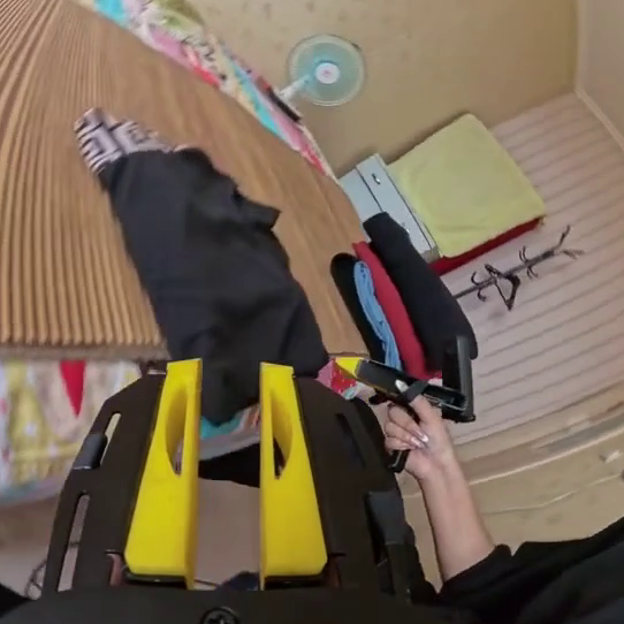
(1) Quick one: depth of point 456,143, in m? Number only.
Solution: 2.88
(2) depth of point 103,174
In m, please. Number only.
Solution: 0.33
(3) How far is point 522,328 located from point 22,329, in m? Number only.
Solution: 3.50
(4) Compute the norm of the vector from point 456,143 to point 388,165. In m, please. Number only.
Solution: 0.72
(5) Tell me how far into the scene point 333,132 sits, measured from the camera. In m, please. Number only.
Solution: 2.70
